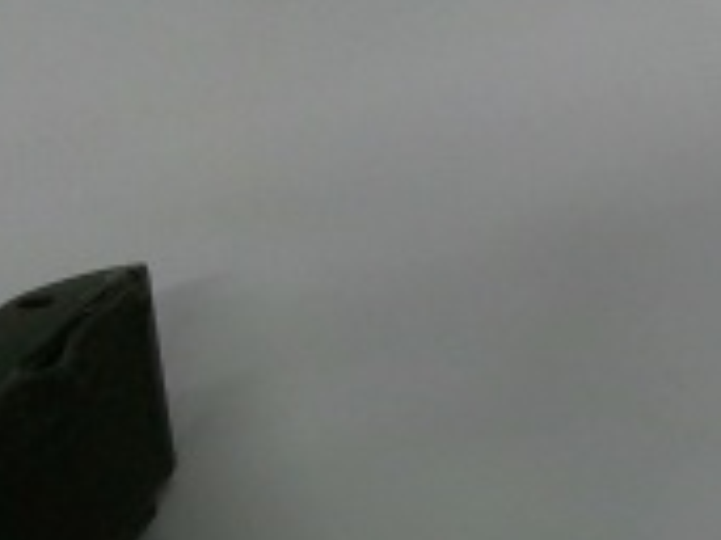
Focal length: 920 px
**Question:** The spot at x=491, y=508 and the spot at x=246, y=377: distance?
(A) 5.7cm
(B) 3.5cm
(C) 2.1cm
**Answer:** (B) 3.5cm

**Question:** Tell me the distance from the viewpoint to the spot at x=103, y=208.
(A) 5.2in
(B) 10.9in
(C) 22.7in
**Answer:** (A) 5.2in

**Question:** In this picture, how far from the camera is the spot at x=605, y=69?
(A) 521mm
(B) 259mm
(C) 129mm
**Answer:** (C) 129mm

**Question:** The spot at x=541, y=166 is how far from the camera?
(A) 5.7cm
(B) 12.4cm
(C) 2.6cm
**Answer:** (B) 12.4cm

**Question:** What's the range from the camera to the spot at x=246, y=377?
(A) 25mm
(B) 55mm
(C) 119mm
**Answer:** (C) 119mm

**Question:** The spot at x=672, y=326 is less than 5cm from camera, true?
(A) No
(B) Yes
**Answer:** (A) No

